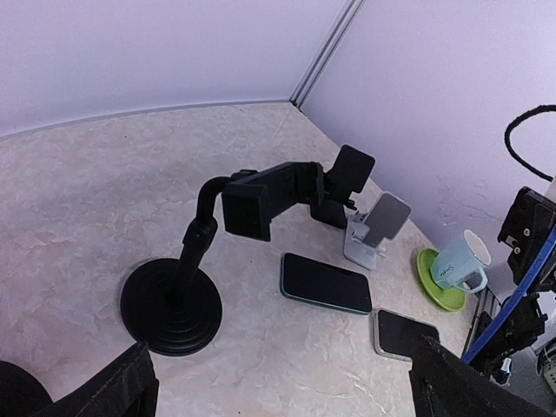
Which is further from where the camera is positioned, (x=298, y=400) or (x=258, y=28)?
(x=258, y=28)

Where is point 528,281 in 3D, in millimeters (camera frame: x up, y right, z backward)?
(-50, 173, -159)

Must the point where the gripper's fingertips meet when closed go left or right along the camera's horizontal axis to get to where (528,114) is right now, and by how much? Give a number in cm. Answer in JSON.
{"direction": "right", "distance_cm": 22.6}

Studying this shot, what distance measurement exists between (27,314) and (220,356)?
0.21 m

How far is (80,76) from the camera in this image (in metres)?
0.39

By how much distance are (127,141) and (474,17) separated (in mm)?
760

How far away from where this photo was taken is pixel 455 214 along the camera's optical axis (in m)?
0.68

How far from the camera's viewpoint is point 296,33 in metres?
0.65

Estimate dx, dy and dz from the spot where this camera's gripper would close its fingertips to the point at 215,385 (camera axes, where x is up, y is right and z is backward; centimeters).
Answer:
(-12.9, -6.5, -17.9)

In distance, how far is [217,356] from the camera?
0.972 feet

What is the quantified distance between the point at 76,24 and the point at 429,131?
744 millimetres

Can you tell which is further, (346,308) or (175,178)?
(175,178)

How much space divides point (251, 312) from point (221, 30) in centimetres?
50.0

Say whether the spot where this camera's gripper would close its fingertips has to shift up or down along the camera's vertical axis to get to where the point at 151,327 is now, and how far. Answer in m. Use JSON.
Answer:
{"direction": "down", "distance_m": 0.068}

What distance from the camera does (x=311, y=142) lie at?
70.4 centimetres

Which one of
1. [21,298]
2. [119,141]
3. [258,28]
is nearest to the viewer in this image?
[21,298]

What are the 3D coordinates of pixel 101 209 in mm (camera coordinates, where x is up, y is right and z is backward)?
(-1, -226, -346)

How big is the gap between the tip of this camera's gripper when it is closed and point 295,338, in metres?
0.28

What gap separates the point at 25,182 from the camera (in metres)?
0.31

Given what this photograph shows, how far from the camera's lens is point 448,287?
53.9 centimetres

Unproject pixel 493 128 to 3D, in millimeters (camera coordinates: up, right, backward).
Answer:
(183, 483, -560)

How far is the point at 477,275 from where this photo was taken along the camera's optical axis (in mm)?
478

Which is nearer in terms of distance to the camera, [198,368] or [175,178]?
[198,368]

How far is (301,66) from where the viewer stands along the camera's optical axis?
77.6 centimetres

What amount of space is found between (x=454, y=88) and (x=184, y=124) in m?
0.60

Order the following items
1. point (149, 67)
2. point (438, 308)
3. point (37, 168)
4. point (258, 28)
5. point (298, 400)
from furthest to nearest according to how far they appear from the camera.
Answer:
point (258, 28) > point (438, 308) > point (149, 67) > point (37, 168) > point (298, 400)

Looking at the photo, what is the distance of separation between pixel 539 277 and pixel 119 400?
24.8 centimetres
